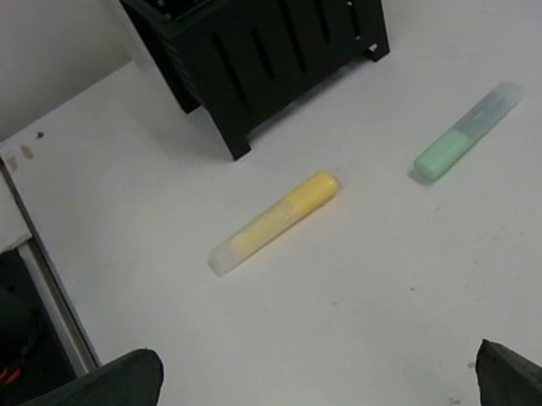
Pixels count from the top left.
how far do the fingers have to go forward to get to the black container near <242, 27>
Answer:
Estimated 34.7 cm.
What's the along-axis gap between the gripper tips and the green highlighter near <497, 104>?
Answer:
That'd be 32.6 cm.
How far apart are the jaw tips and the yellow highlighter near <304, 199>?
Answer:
30.7 cm, roughly.
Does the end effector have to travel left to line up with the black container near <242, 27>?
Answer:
yep
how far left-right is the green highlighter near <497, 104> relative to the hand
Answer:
Maybe 13.9 cm right.
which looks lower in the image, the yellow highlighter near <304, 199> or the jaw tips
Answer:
The jaw tips are lower in the image.
